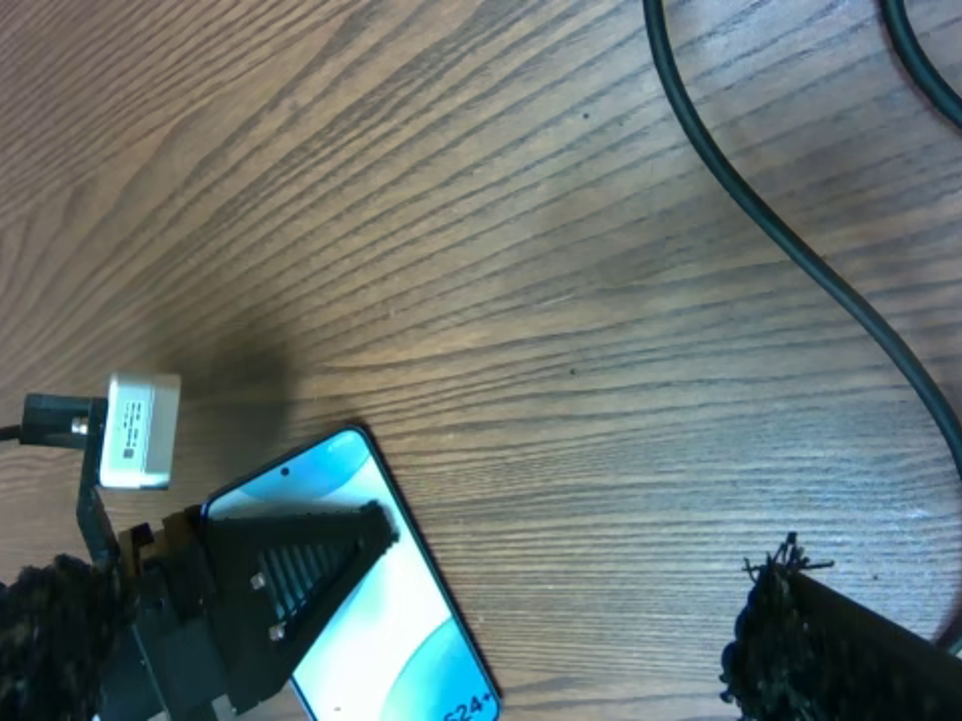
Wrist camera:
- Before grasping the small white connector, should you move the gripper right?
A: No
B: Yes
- A
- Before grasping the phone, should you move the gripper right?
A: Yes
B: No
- B
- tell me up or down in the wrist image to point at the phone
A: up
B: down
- B
